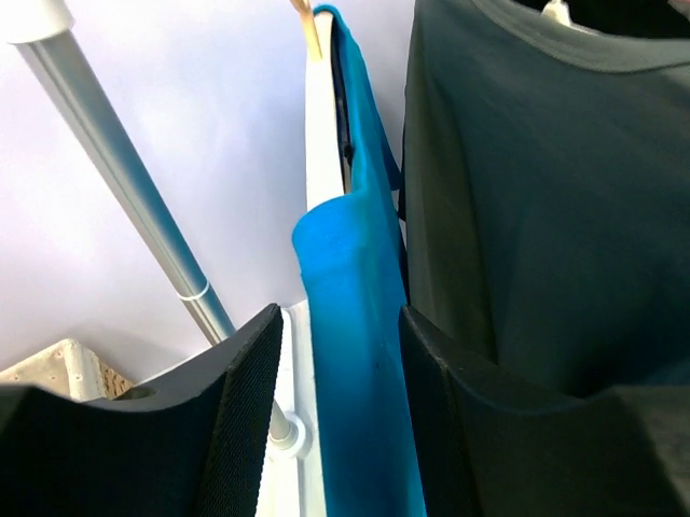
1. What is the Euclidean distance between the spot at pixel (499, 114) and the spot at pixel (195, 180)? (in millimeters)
321 millimeters
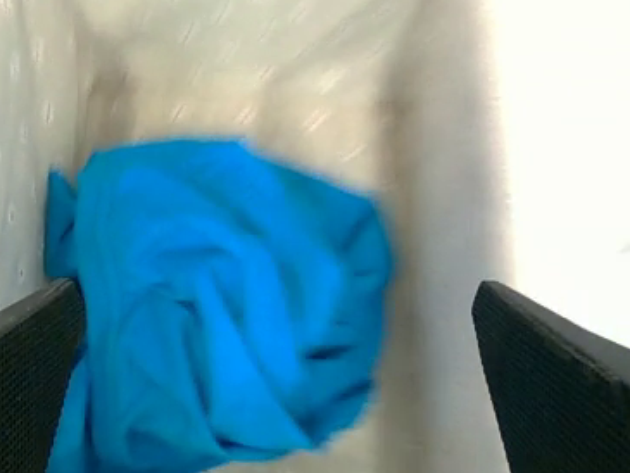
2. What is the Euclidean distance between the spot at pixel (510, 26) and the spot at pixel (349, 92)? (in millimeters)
176 millimeters
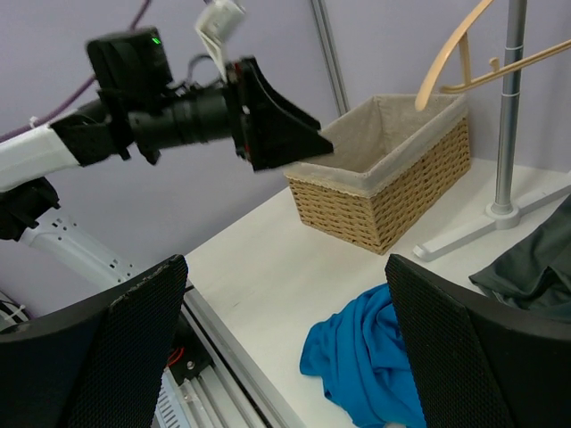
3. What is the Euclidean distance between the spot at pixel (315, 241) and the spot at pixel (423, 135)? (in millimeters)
315 millimeters
